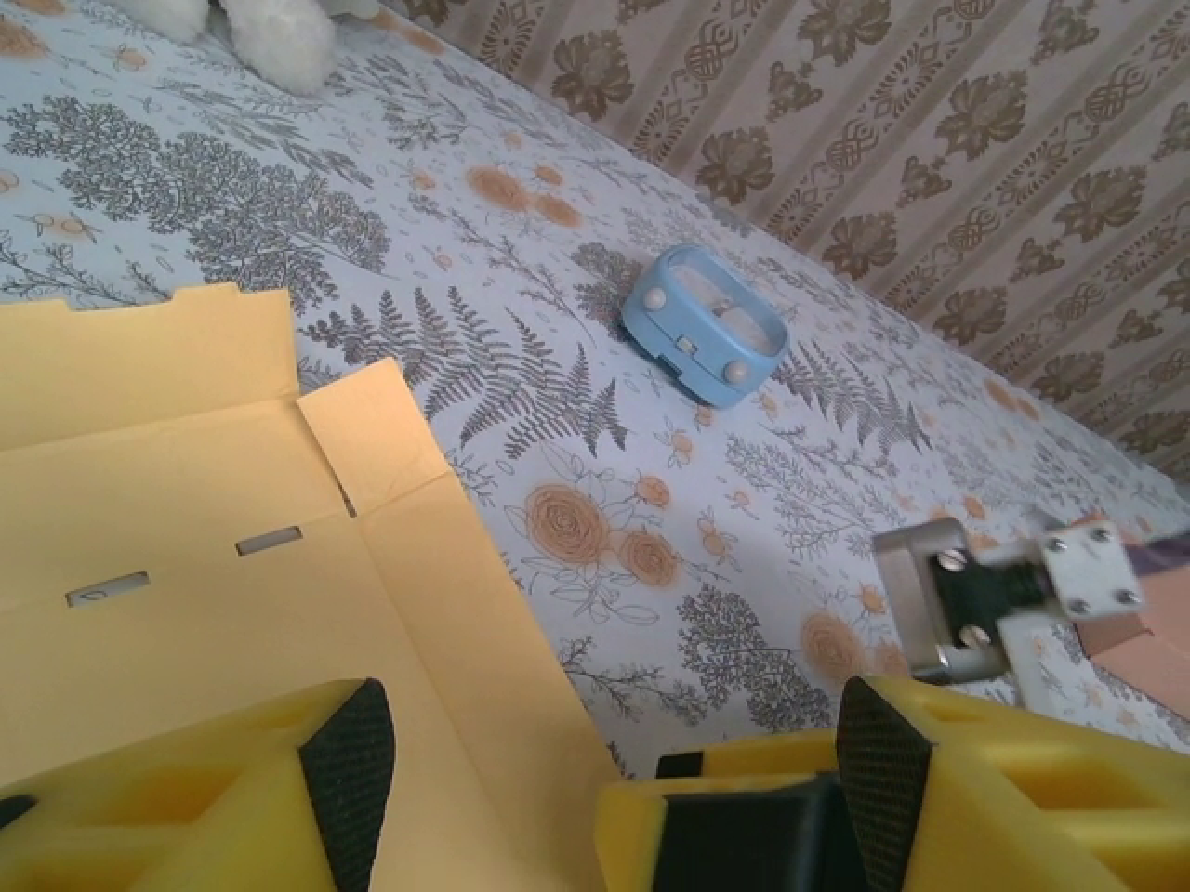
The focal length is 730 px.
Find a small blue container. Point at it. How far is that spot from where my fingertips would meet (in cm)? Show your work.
Where the fingertips would meet: at (615, 712), depth ≈ 9.4 cm
Small blue container: at (696, 316), depth ≈ 37.8 cm
Forward = object depth − fingertip depth = 37.8 − 9.4 = 28.4 cm
Right of the fingertips ≈ 4.8 cm
Down from the fingertips ≈ -10.2 cm
Distance = √(forward² + right² + down²) = √(28.4² + 4.8² + (-10.2)²) = 30.6 cm
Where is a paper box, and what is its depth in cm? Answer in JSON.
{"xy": [162, 445], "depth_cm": 22.7}
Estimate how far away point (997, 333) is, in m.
0.71
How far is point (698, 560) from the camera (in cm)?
33.9
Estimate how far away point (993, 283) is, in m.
0.68
